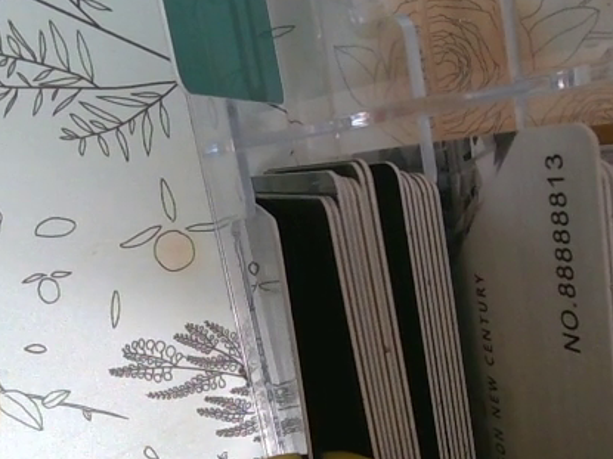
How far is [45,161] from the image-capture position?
123 mm

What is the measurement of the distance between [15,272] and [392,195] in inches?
3.42

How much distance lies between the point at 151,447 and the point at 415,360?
7.9cm

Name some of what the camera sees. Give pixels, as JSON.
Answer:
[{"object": "credit cards", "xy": [525, 351]}, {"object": "dark credit card", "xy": [310, 307]}, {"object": "clear tray", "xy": [451, 71]}]

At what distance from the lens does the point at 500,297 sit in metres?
0.083

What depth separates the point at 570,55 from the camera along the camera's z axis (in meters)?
0.145

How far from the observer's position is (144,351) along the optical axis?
131 millimetres

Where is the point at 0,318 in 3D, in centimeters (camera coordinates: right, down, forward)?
(-6.7, 1.9, 12.4)

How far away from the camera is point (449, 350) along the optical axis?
87mm

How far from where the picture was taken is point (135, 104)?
0.125 meters

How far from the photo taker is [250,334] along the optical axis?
0.444 feet

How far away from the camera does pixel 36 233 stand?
0.407 ft

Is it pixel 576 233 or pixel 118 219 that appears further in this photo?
pixel 118 219

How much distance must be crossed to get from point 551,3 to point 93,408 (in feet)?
0.477

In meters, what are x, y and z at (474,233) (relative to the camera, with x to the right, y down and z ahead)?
(0.025, 0.001, 0.086)

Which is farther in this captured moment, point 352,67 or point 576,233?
point 352,67

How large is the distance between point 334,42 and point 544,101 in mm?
54
